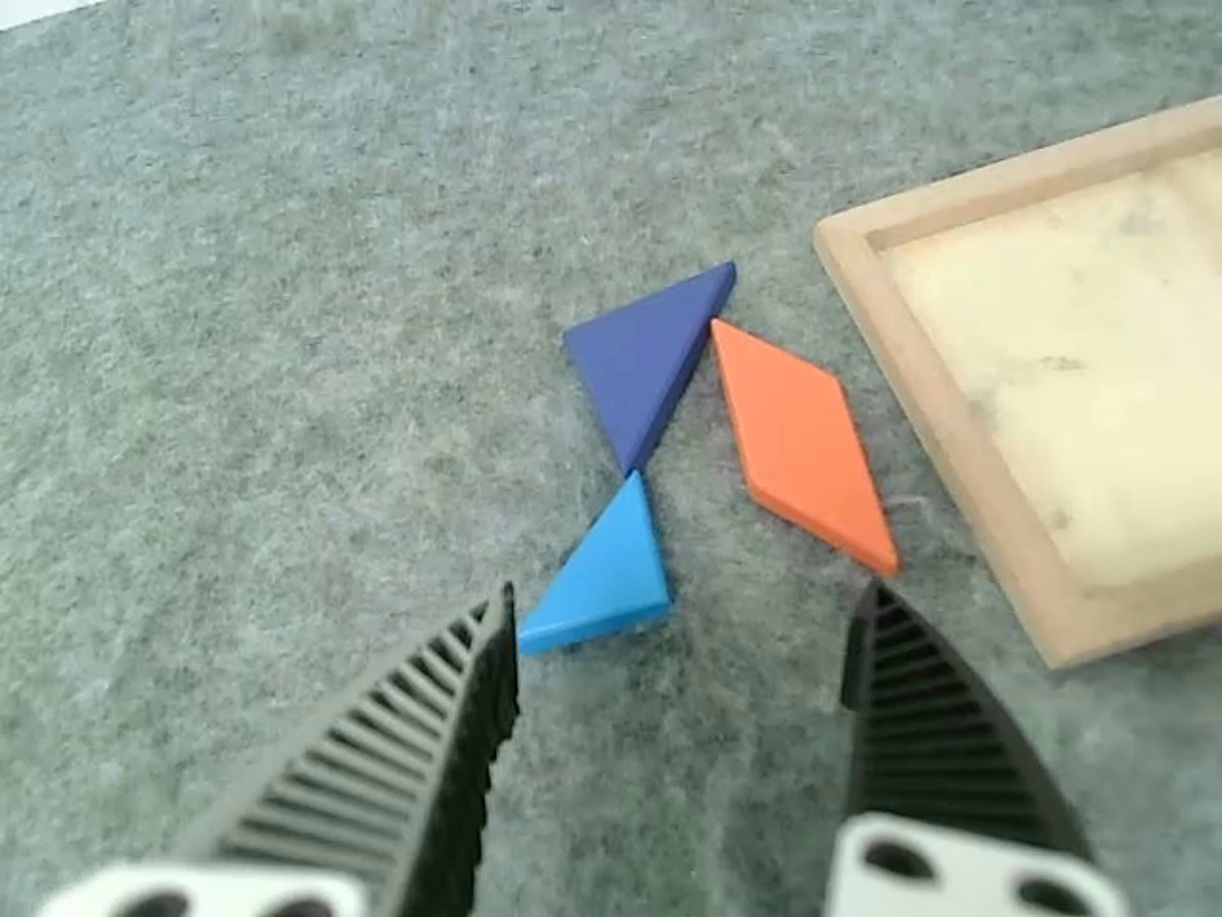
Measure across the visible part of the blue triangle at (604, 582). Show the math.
Physical size ≈ 2.2 cm
Edge pixels: (570, 556), (652, 619)
Apparent size = sqrt((652 - 570)^2 + (619 - 556)^2) = 103 px
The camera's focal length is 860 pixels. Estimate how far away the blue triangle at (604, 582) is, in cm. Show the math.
Distance = focal length * physical size / apparent size = 860 * 2.2 / 103 = 18.4 cm
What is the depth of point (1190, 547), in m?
0.171
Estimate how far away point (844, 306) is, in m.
0.215
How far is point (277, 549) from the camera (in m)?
0.208
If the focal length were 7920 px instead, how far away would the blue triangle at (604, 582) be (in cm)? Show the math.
Distance = focal length * physical size / apparent size = 7920 * 2.2 / 103 = 169.2 cm
